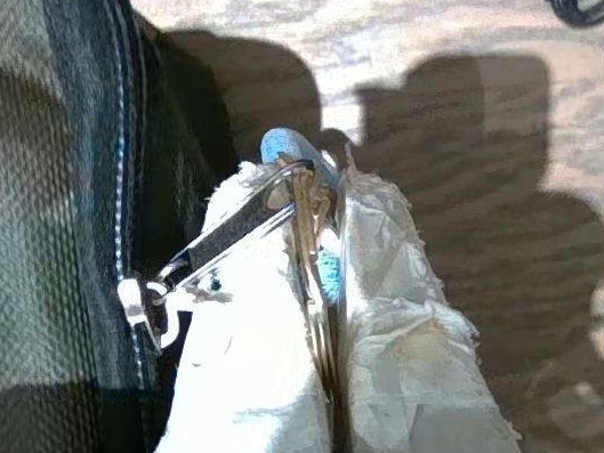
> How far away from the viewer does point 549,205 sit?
27.6 cm
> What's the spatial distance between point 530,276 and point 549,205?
2.7 cm
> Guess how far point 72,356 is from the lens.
10.7 cm
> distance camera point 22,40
10.5 cm
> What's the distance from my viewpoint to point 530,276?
27.8 cm
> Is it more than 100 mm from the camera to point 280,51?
yes
